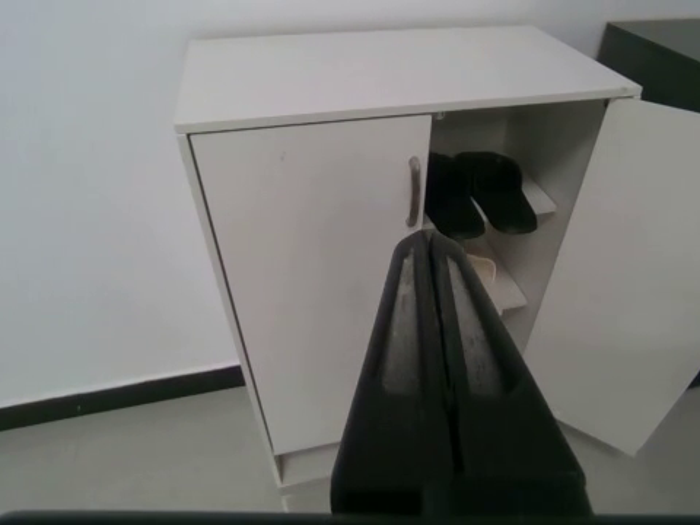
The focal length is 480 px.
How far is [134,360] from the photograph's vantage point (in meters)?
1.108

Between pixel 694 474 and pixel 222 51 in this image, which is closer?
pixel 222 51

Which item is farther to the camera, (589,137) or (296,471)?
(296,471)

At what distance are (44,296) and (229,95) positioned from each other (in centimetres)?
66.0

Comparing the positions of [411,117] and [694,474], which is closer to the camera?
[411,117]

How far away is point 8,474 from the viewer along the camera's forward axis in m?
1.088

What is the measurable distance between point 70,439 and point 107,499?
20.3 centimetres

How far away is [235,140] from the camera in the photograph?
502 millimetres

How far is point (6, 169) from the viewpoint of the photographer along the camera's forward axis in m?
0.793

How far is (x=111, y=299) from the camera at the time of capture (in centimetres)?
98.8

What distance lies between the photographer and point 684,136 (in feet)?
1.835

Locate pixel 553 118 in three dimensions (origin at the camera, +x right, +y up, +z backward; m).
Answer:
(0.324, 0.229, -0.743)

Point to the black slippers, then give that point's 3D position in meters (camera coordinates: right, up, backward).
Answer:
(486, 190), at (0.228, 0.121, -0.789)

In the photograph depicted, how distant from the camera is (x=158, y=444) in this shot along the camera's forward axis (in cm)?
112.2

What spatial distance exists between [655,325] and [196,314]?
873 mm

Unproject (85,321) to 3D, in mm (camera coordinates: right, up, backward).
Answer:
(-529, -119, -1009)

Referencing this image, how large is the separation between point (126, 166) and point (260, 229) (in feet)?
1.222

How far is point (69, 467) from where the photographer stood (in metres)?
1.093
